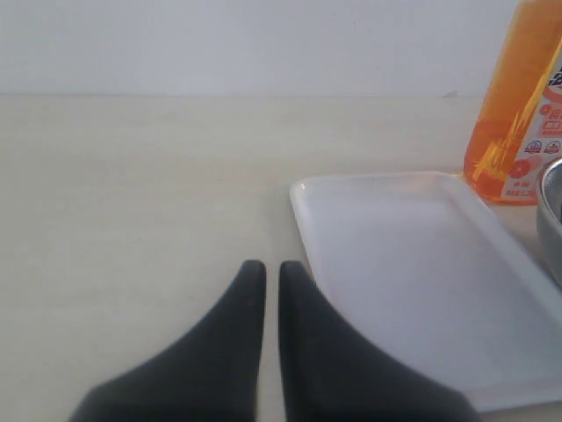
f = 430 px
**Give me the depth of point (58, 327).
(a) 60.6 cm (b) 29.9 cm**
b

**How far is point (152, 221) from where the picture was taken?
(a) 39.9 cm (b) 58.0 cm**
a

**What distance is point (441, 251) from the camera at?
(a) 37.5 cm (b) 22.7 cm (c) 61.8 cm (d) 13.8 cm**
a

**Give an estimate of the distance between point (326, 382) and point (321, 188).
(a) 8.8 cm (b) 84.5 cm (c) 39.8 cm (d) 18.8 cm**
c

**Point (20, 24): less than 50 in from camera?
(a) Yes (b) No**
a

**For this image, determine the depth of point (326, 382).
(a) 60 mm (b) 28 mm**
a

